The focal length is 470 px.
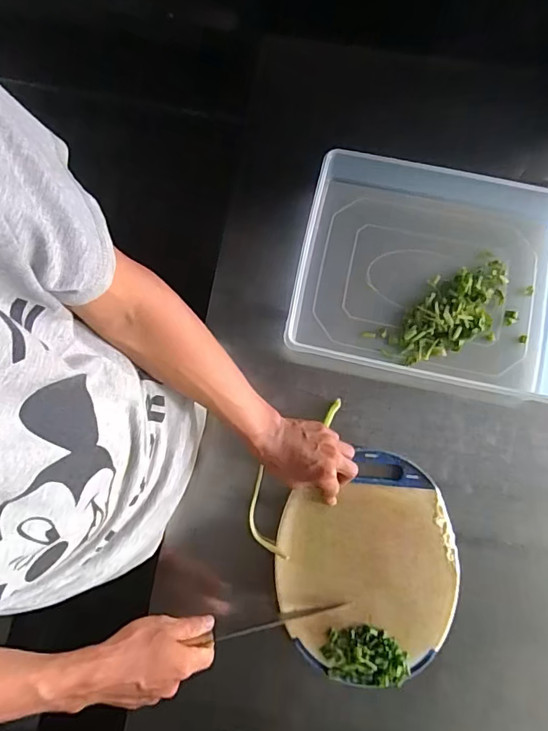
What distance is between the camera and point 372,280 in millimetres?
661

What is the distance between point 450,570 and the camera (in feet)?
1.980

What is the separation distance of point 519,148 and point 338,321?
662 mm

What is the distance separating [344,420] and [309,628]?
0.833ft

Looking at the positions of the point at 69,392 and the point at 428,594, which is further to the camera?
the point at 428,594

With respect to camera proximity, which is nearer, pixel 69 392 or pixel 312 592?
pixel 69 392

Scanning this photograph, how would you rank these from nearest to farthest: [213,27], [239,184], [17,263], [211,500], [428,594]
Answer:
[17,263] → [428,594] → [211,500] → [213,27] → [239,184]

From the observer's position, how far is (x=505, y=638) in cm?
60.7

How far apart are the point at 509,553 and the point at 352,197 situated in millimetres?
527

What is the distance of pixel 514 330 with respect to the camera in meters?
0.646

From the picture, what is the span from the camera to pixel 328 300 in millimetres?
660

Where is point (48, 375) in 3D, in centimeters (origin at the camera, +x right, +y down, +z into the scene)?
(-14.1, 0.5, 29.8)

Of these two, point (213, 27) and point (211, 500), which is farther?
point (213, 27)

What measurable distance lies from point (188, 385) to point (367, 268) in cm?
34.5

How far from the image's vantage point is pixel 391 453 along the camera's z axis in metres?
0.624

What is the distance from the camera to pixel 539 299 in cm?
64.6

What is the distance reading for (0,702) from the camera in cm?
40.4

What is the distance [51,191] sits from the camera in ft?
0.865

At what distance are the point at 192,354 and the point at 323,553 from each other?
1.089 feet

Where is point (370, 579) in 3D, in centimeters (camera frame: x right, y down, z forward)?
(11.9, 26.0, 59.8)

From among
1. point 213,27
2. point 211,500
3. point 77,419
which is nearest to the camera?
point 77,419

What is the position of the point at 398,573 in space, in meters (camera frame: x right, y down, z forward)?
(0.154, 0.254, 0.599)

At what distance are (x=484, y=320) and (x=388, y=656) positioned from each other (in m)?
0.436
